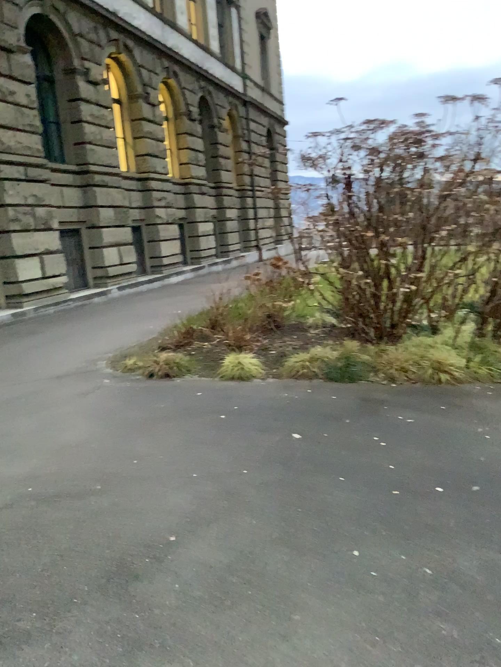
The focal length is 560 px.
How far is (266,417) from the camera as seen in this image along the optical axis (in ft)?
14.6

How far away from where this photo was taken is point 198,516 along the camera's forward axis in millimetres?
3006

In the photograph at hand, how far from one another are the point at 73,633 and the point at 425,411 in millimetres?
3038

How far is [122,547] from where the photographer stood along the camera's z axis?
9.04 ft

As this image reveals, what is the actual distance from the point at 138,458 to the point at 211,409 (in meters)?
1.01

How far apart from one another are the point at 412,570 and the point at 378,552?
0.19 metres

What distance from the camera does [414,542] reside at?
2.68m

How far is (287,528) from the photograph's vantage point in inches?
112

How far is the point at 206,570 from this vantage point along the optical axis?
2.53 metres

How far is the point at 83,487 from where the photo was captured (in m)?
3.43

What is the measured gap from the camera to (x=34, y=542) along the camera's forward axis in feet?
9.37

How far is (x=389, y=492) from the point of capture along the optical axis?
10.4 feet

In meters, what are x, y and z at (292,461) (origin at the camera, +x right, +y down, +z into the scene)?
(0.28, 0.88, 3.62)

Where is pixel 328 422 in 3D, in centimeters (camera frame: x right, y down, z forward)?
(61, 74, 426)

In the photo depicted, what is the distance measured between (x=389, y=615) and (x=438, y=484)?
1177 millimetres

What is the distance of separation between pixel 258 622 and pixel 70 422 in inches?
114

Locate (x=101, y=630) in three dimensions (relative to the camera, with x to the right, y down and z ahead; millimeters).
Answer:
(-585, 1208, 2201)
